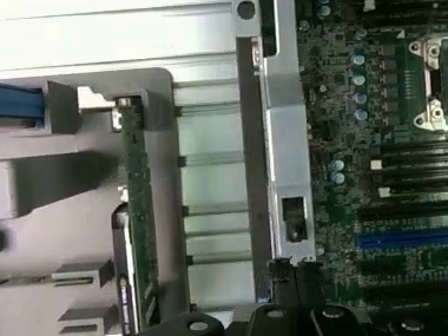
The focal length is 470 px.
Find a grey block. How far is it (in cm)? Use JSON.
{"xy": [5, 189], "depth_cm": 22.1}
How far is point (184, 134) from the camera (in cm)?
36.5
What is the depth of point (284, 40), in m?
0.215
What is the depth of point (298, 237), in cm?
20.2
